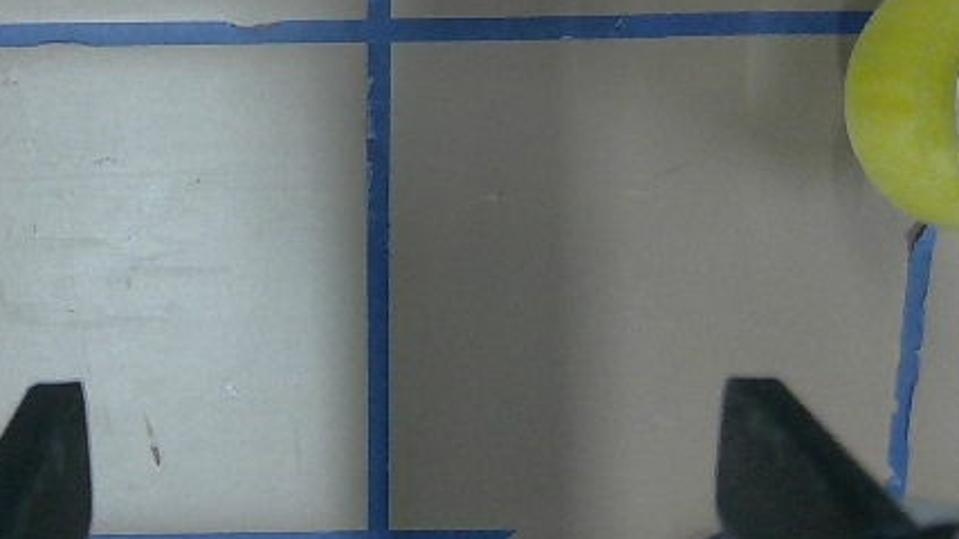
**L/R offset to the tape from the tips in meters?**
Right by 0.203m.

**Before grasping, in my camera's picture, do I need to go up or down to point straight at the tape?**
Up.

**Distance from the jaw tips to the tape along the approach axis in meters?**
0.246m.

